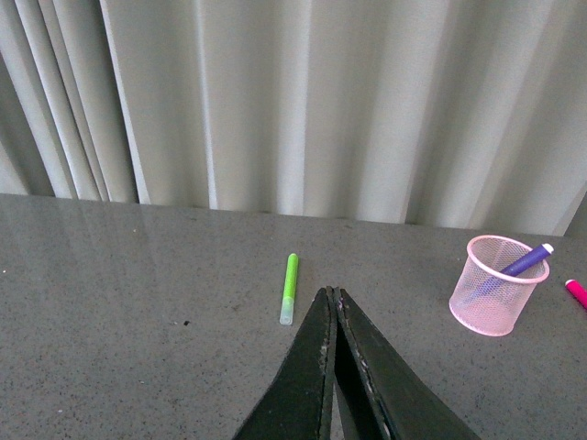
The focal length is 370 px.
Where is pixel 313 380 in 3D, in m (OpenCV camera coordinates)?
(0.004, 0.028, 0.065)

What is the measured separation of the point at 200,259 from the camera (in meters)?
0.562

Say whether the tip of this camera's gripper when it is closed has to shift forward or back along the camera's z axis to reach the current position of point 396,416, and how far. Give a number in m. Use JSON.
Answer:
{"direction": "back", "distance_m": 0.043}

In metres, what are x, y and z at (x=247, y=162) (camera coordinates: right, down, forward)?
(-0.082, -0.113, 0.657)

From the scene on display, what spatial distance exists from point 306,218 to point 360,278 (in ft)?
0.619

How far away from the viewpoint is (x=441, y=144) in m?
0.631

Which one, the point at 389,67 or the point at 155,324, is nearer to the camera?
the point at 155,324

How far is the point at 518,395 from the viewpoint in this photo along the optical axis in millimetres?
379

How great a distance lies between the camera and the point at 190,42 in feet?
1.821

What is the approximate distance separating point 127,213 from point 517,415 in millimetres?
656

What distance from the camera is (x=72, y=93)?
581mm

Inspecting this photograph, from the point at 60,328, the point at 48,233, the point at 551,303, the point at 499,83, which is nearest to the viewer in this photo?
the point at 60,328

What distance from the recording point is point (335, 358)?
79mm

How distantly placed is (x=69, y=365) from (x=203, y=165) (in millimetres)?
396

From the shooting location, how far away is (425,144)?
0.612 m

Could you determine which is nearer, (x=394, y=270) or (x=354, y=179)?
(x=394, y=270)

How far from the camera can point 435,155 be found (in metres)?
0.642

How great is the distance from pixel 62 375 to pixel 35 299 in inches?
5.86

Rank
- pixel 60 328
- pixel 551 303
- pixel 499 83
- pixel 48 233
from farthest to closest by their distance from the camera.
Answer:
pixel 48 233, pixel 499 83, pixel 551 303, pixel 60 328

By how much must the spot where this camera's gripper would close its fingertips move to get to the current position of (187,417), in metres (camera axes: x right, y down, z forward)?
(-0.110, 0.162, 0.245)

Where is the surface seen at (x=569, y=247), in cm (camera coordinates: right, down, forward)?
(48.1, 3.9, 63.1)

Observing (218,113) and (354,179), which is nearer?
(218,113)

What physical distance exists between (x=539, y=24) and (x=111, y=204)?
0.751m

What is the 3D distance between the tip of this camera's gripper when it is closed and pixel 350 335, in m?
0.024

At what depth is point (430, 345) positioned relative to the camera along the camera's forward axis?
433mm

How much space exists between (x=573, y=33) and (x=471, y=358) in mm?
478

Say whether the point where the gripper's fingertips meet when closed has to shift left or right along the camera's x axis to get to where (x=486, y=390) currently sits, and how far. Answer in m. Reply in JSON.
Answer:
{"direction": "right", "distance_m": 0.195}
